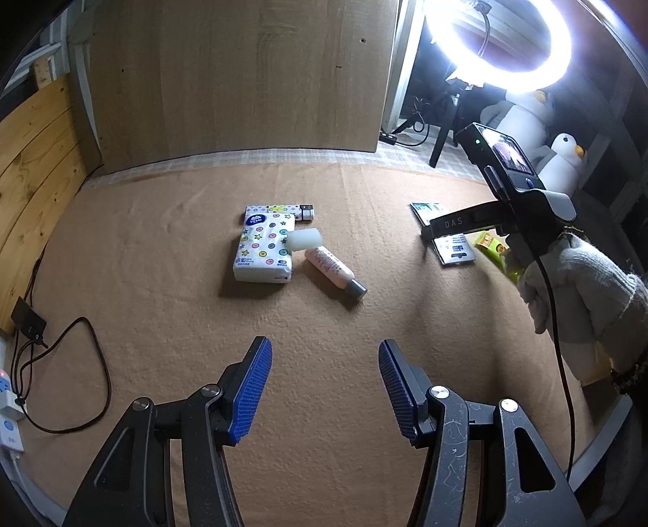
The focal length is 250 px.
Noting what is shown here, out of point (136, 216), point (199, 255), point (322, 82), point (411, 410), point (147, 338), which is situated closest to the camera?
point (411, 410)

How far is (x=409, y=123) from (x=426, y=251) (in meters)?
0.33

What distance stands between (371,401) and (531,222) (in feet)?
0.64

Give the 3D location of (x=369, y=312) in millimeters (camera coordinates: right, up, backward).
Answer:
(42, -35, -233)

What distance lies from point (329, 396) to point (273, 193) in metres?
0.25

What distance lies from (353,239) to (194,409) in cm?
24.5

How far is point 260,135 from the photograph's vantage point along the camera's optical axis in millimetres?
364

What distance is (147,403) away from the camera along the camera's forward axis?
0.06 metres

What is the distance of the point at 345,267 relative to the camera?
0.24 meters

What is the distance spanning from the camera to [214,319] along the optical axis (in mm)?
214

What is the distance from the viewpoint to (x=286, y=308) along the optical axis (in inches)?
8.98

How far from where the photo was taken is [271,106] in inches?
12.95

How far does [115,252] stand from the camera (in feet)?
0.79

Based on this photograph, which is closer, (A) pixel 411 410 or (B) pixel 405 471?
(A) pixel 411 410

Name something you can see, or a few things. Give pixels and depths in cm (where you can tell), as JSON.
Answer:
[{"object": "lighter", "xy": [292, 211]}, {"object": "pink bottle", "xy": [334, 270], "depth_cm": 23.5}, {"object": "package", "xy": [456, 247], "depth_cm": 28.7}, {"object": "tissue pack", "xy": [263, 253], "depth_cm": 22.4}, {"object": "cable", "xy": [109, 380]}]

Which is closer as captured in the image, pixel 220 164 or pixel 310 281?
pixel 310 281

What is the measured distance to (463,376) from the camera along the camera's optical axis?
203 mm

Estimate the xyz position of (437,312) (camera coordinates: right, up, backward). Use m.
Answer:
(0.117, -0.038, -0.240)
